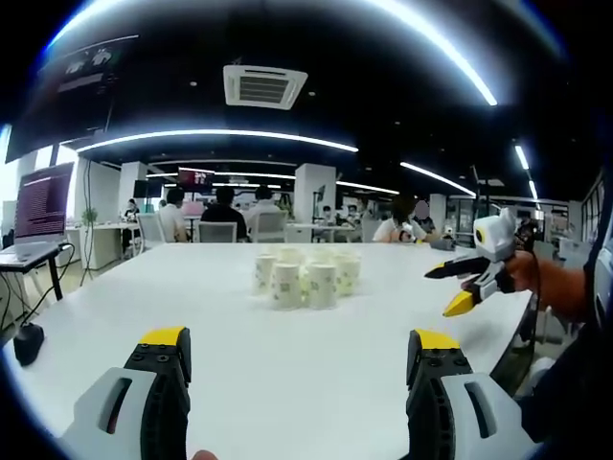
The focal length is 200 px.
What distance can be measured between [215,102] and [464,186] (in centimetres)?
608.0

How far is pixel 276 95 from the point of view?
6.978 feet

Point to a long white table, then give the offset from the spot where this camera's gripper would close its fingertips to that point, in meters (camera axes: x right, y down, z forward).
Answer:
(192, 316), offset (-0.195, 0.084, 0.177)

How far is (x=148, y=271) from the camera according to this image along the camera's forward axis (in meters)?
0.497

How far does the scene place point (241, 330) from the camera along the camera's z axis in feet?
0.936

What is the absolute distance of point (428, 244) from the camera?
1.410 m

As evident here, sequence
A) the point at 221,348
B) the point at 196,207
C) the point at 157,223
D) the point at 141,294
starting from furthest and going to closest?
the point at 196,207, the point at 157,223, the point at 141,294, the point at 221,348

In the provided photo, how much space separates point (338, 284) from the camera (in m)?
0.443

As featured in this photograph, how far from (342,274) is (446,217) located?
217.82 inches

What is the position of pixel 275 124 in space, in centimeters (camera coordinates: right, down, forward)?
(-51.5, -207.3, 318.8)

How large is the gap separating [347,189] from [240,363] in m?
5.049

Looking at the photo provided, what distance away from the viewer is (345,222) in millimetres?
4083

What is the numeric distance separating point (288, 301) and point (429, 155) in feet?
15.448

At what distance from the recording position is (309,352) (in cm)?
24.3

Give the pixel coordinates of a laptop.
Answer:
(38, 216)

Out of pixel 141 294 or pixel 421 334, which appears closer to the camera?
pixel 421 334

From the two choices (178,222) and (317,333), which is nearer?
(317,333)

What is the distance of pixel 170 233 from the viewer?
179.2 cm

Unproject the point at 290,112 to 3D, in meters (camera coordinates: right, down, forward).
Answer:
(-0.214, -2.025, 2.771)
